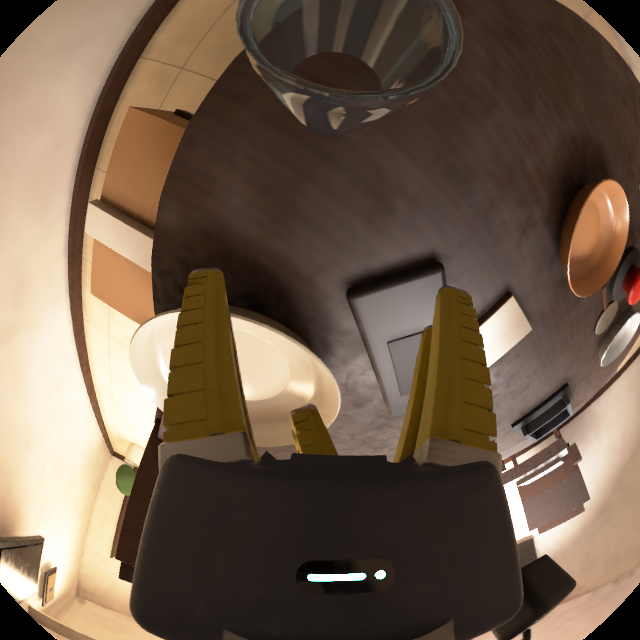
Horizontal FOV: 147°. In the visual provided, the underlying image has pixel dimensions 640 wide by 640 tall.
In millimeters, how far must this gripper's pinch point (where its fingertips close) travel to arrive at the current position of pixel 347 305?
102

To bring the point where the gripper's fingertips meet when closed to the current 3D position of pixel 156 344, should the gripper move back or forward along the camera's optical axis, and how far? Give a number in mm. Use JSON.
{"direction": "forward", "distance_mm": 111}

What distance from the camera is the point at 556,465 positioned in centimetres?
167.5

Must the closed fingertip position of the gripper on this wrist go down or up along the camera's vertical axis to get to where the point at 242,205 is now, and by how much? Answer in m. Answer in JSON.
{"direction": "up", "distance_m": 0.086}

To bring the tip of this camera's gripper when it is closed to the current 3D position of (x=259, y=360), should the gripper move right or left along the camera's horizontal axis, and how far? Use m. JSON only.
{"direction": "left", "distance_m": 0.079}

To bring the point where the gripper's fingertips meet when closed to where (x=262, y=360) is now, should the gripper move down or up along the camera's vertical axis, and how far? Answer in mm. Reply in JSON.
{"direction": "down", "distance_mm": 57}

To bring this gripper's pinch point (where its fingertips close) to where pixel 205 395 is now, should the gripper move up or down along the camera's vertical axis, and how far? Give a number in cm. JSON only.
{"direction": "down", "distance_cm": 3.1}

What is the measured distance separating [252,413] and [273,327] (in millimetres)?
214

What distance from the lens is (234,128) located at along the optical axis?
144 millimetres

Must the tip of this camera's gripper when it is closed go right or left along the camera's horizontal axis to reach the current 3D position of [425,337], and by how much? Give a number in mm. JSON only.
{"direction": "right", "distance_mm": 58}

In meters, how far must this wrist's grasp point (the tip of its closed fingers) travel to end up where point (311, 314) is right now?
0.108

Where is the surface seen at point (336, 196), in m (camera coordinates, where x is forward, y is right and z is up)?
(0.182, 0.013, 0.098)

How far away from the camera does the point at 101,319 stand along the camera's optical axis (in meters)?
1.219

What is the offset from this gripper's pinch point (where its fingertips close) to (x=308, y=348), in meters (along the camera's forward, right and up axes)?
(0.074, -0.017, -0.034)

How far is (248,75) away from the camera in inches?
4.59

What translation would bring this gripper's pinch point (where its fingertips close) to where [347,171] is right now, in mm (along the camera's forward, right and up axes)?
(22, 15, 106)

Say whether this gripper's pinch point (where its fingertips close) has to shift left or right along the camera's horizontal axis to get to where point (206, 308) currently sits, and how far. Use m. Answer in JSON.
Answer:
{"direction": "left", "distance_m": 0.055}

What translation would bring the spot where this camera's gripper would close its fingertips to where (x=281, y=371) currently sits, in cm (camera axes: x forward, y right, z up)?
(15.8, -5.5, -7.3)

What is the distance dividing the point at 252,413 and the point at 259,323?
21.8 cm

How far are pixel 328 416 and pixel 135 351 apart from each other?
0.244m
